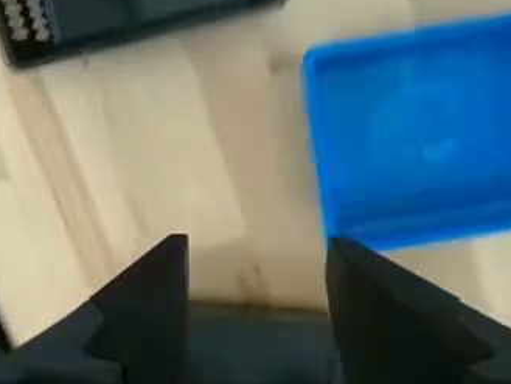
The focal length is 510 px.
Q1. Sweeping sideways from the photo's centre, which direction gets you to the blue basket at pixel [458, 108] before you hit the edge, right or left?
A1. Right.

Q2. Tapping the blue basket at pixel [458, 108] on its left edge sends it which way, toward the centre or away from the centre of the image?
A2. Away from the centre.

